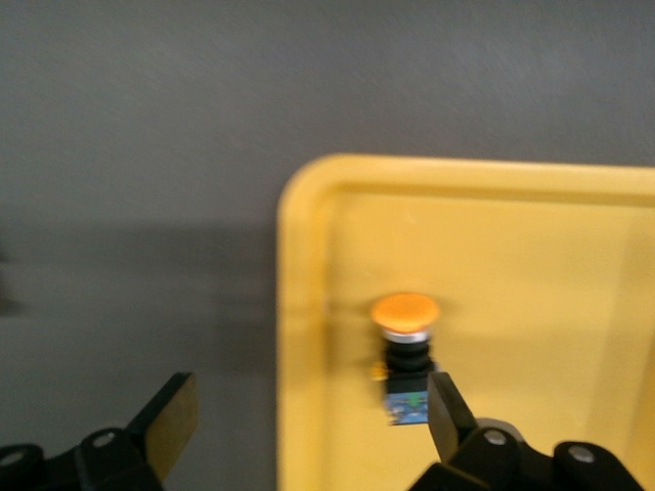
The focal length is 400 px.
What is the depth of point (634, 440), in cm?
27.2
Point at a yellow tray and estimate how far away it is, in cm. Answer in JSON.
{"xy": [533, 255], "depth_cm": 24.7}
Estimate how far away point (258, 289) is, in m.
0.267
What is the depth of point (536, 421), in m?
0.275
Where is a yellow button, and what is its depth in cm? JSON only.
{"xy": [401, 312], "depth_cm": 23.3}
